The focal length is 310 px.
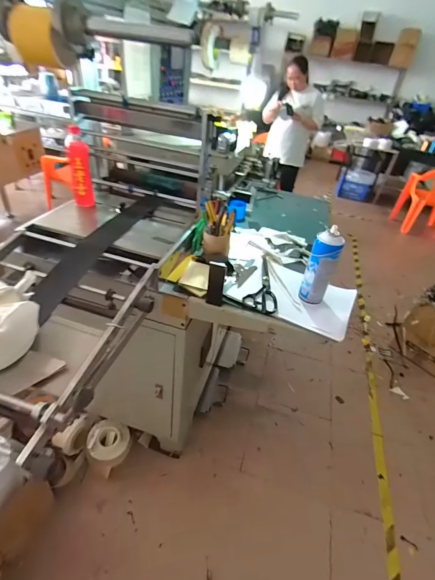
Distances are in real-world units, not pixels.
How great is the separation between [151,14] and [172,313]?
116.6cm

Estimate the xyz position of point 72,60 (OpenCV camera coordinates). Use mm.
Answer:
(-258, -407, 552)

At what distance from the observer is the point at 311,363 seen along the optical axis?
1887 mm

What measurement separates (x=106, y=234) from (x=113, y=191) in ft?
1.113

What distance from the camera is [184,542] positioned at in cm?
114.8

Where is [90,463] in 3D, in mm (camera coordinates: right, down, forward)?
(-524, 716, 1285)

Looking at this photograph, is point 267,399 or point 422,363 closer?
point 267,399

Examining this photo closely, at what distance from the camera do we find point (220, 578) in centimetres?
107.1

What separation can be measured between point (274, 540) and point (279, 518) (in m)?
0.074

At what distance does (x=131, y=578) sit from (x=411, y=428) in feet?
4.569

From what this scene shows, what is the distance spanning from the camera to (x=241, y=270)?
34.35 inches

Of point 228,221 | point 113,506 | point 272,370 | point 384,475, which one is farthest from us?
point 272,370

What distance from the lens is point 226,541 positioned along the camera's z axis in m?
1.149

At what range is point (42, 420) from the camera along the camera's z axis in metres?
0.481

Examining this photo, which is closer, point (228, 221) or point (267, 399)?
point (228, 221)

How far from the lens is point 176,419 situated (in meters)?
1.121

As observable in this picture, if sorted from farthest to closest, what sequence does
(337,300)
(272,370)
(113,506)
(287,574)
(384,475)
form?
(272,370), (384,475), (113,506), (287,574), (337,300)

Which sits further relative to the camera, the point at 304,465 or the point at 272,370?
the point at 272,370

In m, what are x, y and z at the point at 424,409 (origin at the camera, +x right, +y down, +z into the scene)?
(1.116, 0.641, 1.676)

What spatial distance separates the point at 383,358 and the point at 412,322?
0.909 feet

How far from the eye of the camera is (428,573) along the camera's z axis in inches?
44.45

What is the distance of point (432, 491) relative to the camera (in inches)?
52.62

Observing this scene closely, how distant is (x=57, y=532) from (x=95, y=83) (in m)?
1.576
